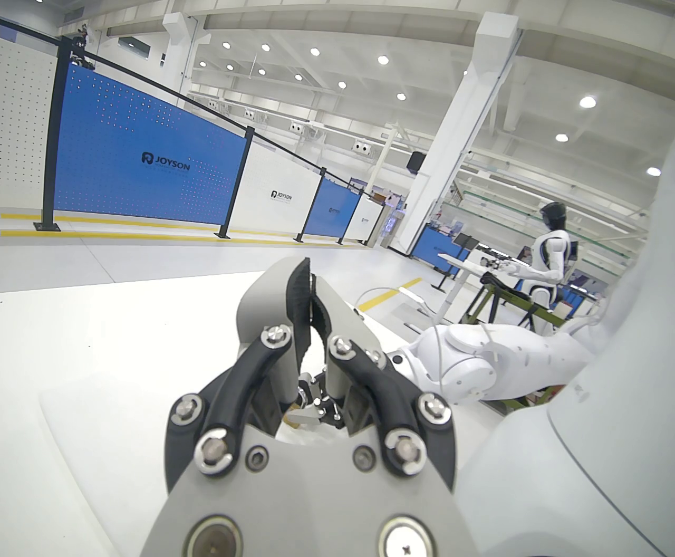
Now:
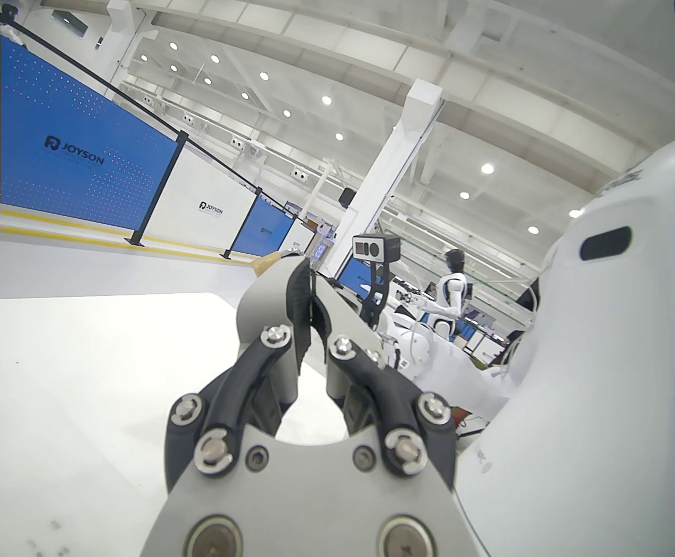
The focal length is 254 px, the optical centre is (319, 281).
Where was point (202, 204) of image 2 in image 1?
[273, 193]
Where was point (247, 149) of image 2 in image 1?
[307, 132]
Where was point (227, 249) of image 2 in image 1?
[299, 233]
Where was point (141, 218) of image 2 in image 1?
[224, 213]
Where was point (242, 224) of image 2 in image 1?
[311, 207]
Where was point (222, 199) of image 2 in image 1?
[290, 185]
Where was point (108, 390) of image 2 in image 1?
[228, 345]
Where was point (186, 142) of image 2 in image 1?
[253, 136]
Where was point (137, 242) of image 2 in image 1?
[224, 235]
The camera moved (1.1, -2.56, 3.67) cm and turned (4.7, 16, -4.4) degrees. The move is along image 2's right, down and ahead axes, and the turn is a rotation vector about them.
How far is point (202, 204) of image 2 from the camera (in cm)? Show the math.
In image 1: (273, 193)
Lens distortion: small
Without the rotation = (273, 193) rotated by (-4.7, -16, 4.4) degrees = (203, 203)
Disparity in x = 203 − 202 = 1 px, too small to triangulate
Depth by eye ≈ 288.1 cm
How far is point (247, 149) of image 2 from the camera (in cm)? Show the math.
In image 1: (307, 132)
Lens distortion: small
Without the rotation = (307, 132) rotated by (-4.7, -16, 4.4) degrees = (246, 150)
Disparity in x = 246 − 247 = -1 px, too small to triangulate
Depth by eye ≈ 716.9 cm
